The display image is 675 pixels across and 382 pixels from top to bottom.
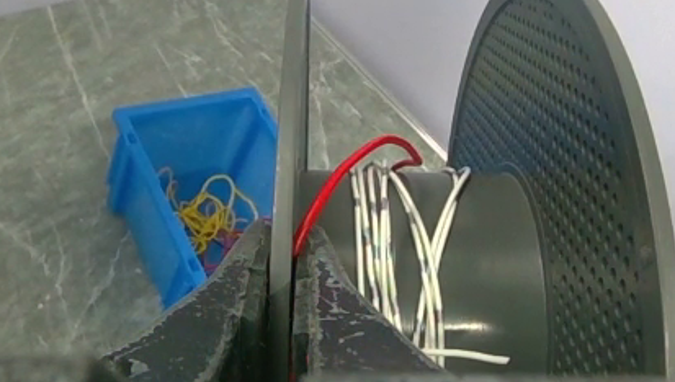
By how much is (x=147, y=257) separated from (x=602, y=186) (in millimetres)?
576

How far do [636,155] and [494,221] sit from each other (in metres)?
0.051

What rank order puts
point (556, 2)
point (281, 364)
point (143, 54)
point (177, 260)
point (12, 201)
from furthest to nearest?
point (143, 54)
point (12, 201)
point (177, 260)
point (556, 2)
point (281, 364)

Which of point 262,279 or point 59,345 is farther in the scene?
point 59,345

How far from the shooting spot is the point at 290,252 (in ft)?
0.400

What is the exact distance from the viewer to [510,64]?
0.613 ft

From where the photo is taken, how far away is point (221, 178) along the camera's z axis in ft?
2.454

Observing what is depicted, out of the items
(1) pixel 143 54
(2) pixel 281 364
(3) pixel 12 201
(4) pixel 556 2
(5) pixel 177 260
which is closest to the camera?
(2) pixel 281 364

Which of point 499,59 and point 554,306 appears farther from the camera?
point 499,59

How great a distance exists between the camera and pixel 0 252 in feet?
2.062

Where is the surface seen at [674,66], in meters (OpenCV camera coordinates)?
(0.364, -0.135, 0.761)

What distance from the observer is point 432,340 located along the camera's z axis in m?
0.160

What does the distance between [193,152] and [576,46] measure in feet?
1.980

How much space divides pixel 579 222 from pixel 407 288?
42mm

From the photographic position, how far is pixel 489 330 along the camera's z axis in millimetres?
163

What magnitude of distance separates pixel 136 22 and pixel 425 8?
0.379 metres

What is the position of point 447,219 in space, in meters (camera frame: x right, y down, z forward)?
(0.026, 0.007, 0.171)

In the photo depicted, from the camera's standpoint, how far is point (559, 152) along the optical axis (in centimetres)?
15.8

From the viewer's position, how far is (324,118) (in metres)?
0.900

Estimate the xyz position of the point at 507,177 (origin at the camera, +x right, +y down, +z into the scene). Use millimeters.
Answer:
(43, -4, 181)

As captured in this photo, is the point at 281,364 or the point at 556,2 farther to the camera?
the point at 556,2

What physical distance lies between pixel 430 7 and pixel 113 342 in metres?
0.584

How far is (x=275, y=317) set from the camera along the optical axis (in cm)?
10.9
